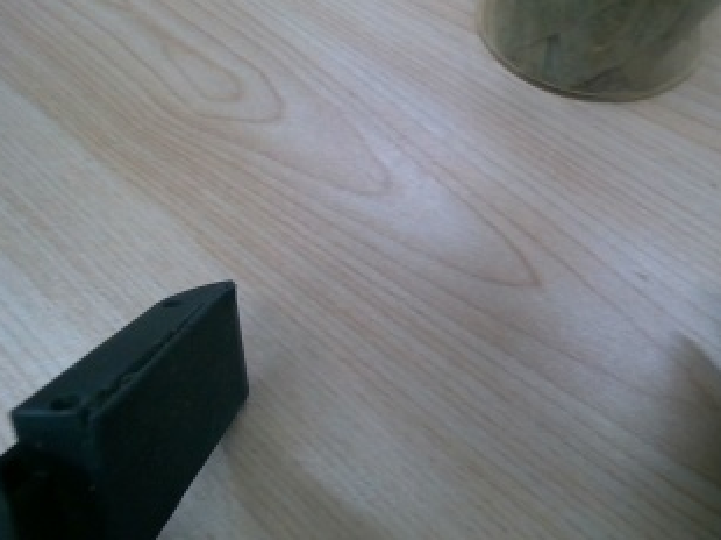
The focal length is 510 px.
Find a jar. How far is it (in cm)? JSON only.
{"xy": [601, 40], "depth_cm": 11.5}
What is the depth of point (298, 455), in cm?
9.1
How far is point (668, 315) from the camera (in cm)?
10.2
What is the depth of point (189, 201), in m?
0.115
